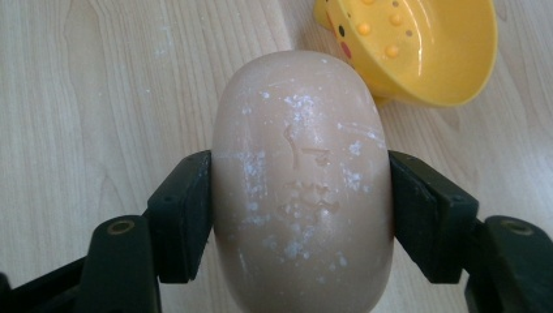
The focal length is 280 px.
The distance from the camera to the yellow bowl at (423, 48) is 166 mm.
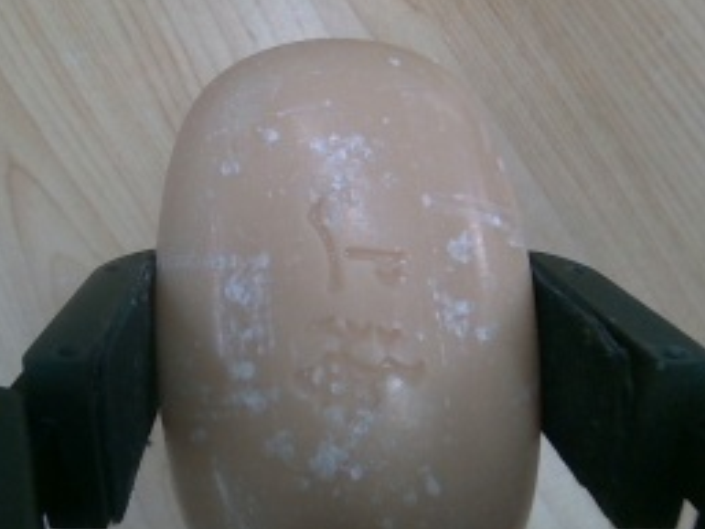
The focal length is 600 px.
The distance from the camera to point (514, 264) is 79 mm.
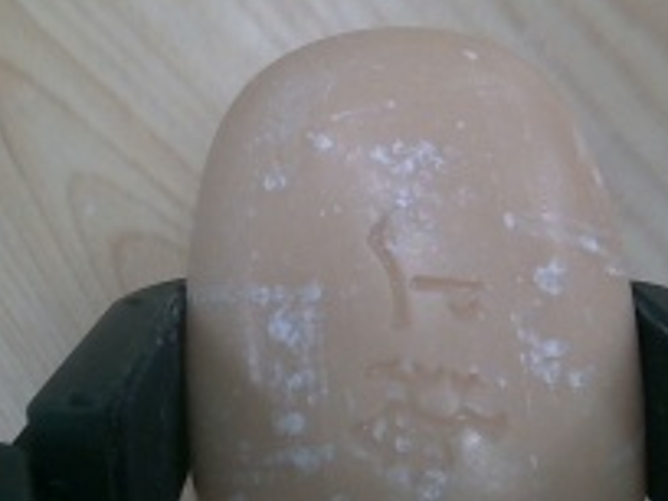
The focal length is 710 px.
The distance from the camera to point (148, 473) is 71 mm.
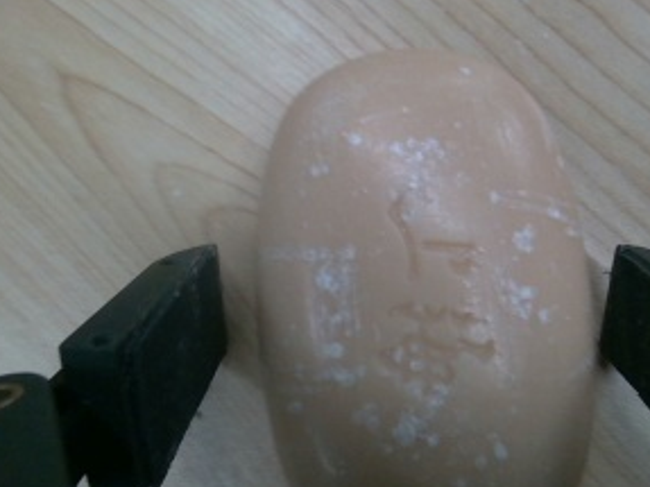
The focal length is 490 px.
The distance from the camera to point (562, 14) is 107 mm.
